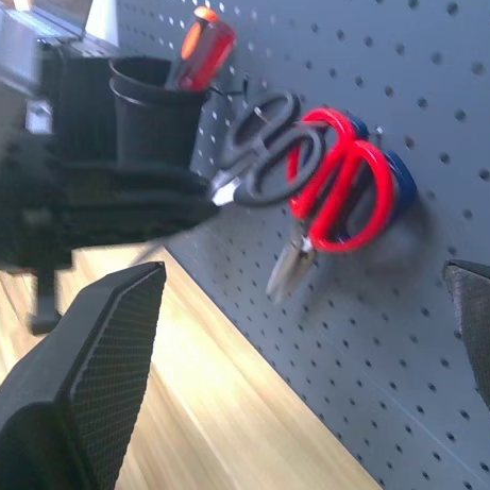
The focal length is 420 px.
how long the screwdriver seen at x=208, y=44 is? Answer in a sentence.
It measures roughly 0.057 m.
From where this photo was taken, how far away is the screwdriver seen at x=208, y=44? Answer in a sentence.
I'd say 0.312 m.
